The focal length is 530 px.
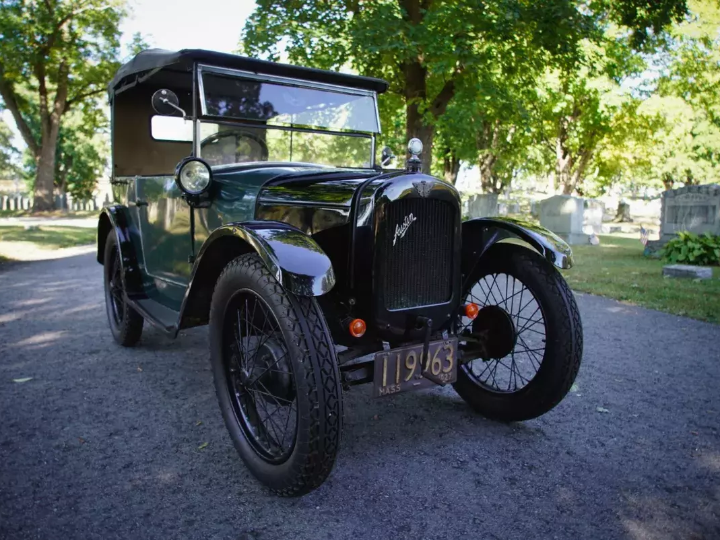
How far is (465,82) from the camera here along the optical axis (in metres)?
11.5

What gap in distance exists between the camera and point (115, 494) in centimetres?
231

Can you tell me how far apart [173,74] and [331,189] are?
2.03 meters

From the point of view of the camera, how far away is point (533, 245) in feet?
9.88

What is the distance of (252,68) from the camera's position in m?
3.39

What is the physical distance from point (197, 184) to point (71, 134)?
38461 mm

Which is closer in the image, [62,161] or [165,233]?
[165,233]

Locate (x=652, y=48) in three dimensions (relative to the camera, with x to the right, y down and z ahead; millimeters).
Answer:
(10960, -8307, 20354)

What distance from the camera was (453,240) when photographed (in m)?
2.86

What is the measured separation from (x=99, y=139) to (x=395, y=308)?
145 feet

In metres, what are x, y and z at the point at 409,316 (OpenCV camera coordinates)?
(0.26, 0.24, 2.76)

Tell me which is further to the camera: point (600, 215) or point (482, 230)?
point (600, 215)

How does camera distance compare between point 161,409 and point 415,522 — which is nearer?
point 415,522

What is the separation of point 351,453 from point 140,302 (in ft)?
7.27

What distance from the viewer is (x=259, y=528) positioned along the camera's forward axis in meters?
2.11

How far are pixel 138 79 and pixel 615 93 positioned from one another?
70.0 feet

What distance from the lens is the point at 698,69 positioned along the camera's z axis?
25184 mm

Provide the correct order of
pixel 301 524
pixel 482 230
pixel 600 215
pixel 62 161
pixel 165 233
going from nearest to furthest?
pixel 301 524 → pixel 482 230 → pixel 165 233 → pixel 600 215 → pixel 62 161

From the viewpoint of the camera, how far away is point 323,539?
205 centimetres

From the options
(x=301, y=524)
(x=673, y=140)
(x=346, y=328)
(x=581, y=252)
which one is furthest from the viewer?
(x=673, y=140)

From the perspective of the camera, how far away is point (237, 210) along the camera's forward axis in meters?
3.07

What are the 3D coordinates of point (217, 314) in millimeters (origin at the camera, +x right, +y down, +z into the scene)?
(-707, 222, 2630)

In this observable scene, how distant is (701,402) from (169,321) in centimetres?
351
